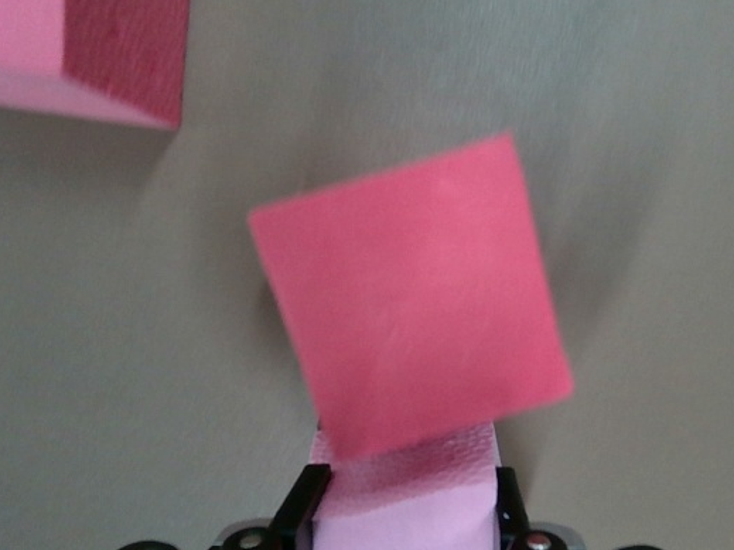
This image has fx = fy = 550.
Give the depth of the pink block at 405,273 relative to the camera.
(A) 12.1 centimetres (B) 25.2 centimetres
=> A
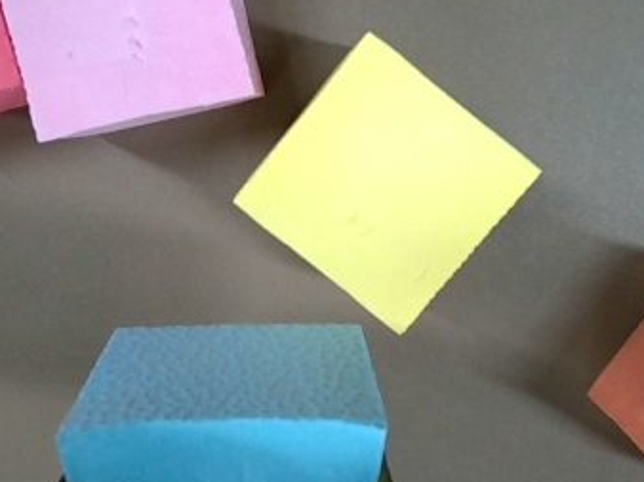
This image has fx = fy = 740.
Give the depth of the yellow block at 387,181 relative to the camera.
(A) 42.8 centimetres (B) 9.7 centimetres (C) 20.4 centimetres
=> C
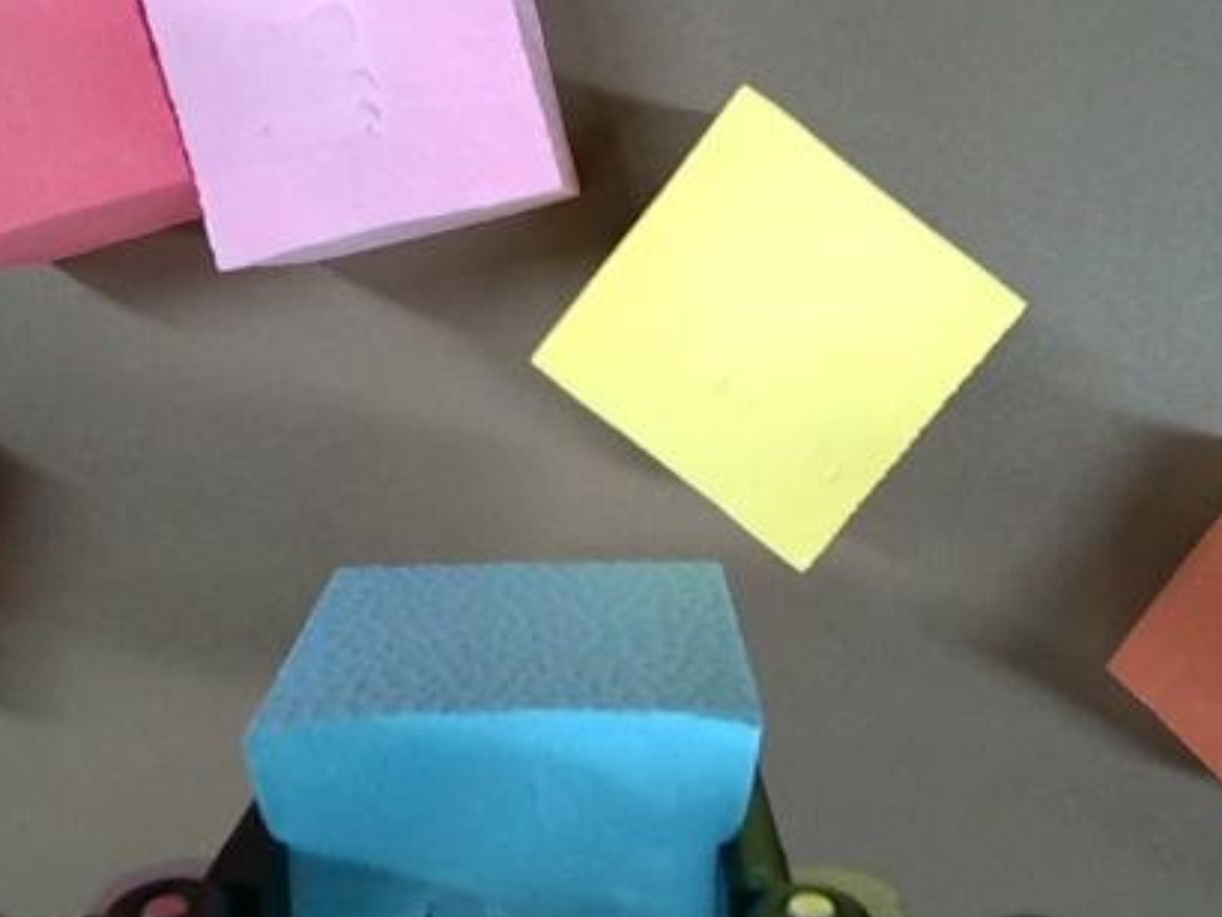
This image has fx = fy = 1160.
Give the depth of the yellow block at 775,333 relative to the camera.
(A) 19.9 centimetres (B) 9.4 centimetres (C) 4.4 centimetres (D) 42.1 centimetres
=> A
